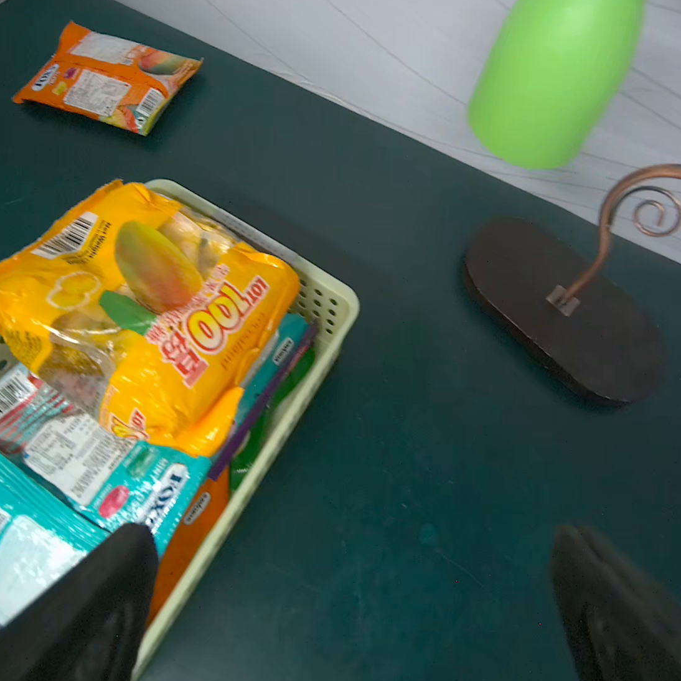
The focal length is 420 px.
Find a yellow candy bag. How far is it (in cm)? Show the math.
Location: (140, 308)
Opposite edges: (25, 248), (245, 374)
Size in pixels = √((245 − 25)² + (374 − 248)²) = 254 px
True size ≈ 17.4 cm
Depth = focal length × true size / size in pixels = 420 × 17.4 / 254 = 28.8 cm
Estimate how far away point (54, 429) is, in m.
0.277
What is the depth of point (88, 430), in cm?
27.8
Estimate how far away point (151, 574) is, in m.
0.096
